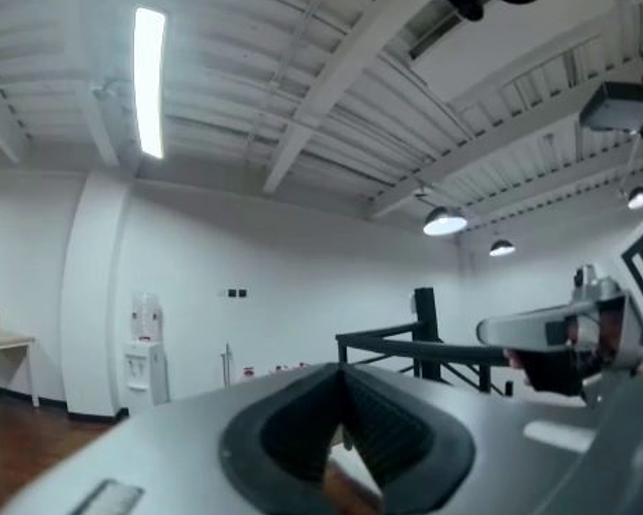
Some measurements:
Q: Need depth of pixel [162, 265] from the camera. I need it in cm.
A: 190.5 centimetres
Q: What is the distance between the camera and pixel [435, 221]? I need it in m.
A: 2.141 metres
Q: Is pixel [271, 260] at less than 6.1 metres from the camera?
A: Yes
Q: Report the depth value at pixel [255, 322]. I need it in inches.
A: 89.8 inches
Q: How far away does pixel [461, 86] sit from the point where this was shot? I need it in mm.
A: 1049 millimetres
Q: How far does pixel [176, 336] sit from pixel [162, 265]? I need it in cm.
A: 74.2 centimetres
